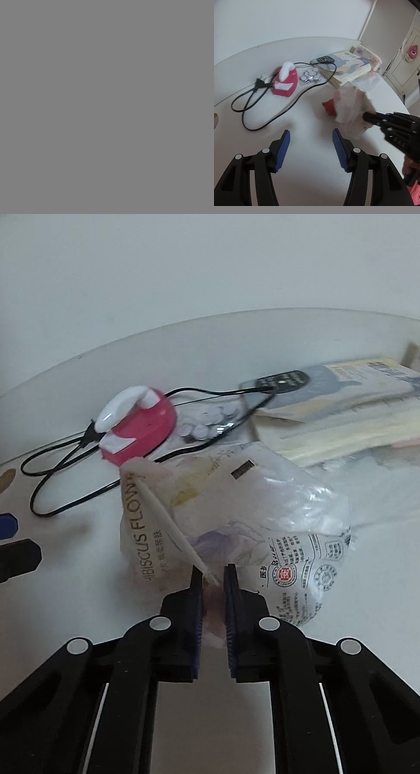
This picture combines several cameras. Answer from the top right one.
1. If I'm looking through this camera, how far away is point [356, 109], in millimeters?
Around 165 millimeters.
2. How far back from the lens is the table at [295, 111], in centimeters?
Around 21.3 centimeters.
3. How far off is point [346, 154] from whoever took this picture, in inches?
Around 2.9 inches.
